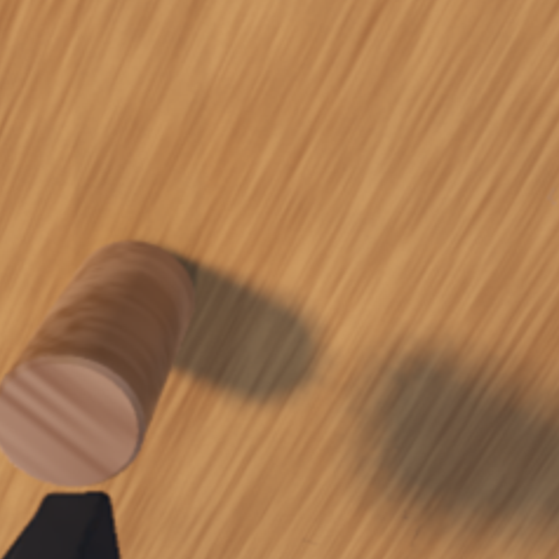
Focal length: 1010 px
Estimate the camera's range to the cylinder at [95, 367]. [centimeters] About 17.6 cm.
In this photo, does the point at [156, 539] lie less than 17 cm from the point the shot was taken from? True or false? False.
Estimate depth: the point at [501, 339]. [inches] About 8.9 in.
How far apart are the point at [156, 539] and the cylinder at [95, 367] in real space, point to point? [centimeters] About 9.3 cm.
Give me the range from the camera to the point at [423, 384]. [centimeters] About 23.2 cm.
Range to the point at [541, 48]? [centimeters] About 19.9 cm.
